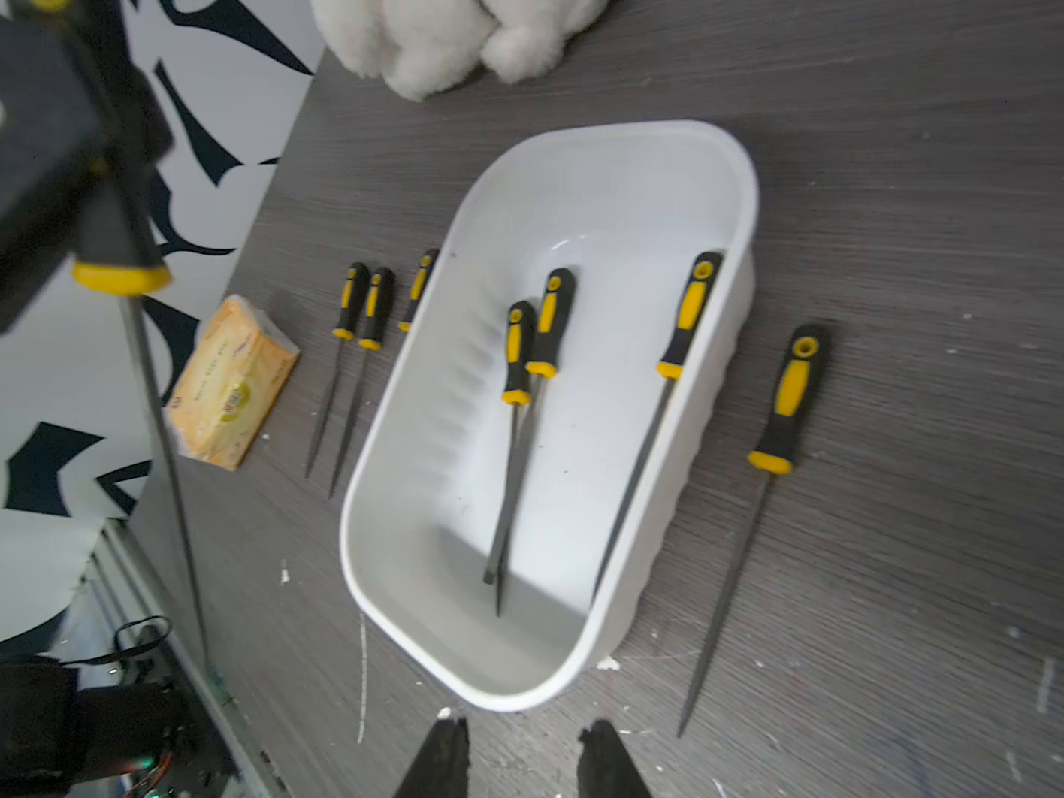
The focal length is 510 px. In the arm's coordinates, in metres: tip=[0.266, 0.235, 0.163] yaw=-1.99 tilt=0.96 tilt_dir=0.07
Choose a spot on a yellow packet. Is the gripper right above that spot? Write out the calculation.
Yellow packet: at (244, 355)
Going straight down, the gripper lands at: (734, 694)
Offset right in the picture: about -0.368 m
Offset up in the picture: about 0.240 m
Picture right, in the arm's axes = (cos(yaw), sin(yaw)) = (cos(-1.99), sin(-1.99)) = (-0.407, -0.913)
Picture up, in the arm's axes = (-sin(yaw), cos(yaw)) = (0.913, -0.407)
Move = offset right * picture right + offset up * picture up = -0.368 * (-0.407, -0.913) + 0.240 * (0.913, -0.407) = (0.369, 0.238) m
Goal = tip + move = (0.266, 0.235) + (0.369, 0.238) = (0.635, 0.473) m
Length of the move = sqrt(0.369^2 + 0.238^2) = 0.439 m
Lined up (within 0.02 m)? 0.439 >= 0.02, so no
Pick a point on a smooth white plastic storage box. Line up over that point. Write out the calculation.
Smooth white plastic storage box: at (610, 201)
Going straight down, the gripper lands at: (734, 694)
Offset right in the picture: about -0.026 m
Offset up in the picture: about 0.226 m
Picture right, in the arm's axes = (cos(yaw), sin(yaw)) = (cos(-1.99), sin(-1.99)) = (-0.407, -0.913)
Picture up, in the arm's axes = (-sin(yaw), cos(yaw)) = (0.913, -0.407)
Move = offset right * picture right + offset up * picture up = -0.026 * (-0.407, -0.913) + 0.226 * (0.913, -0.407) = (0.217, -0.068) m
Goal = tip + move = (0.266, 0.235) + (0.217, -0.068) = (0.483, 0.167) m
Length of the move = sqrt(0.217^2 + (-0.068)^2) = 0.227 m
Already lined up (within 0.02 m)? 0.227 >= 0.02, so no
